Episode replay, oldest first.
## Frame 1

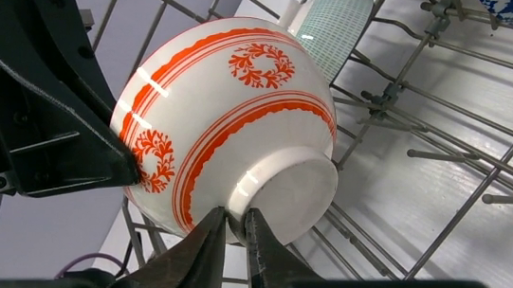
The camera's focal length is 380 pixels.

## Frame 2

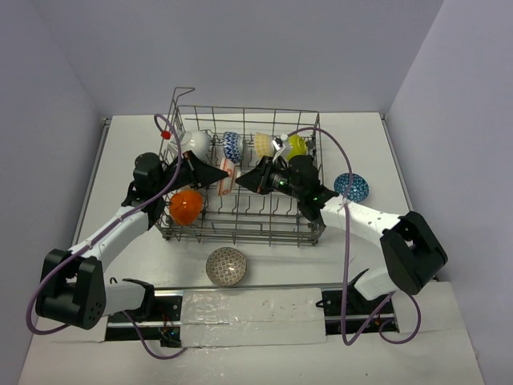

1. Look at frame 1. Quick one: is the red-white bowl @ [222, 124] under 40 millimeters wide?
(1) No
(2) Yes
1
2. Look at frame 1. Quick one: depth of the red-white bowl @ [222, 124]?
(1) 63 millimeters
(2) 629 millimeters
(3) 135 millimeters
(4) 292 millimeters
3
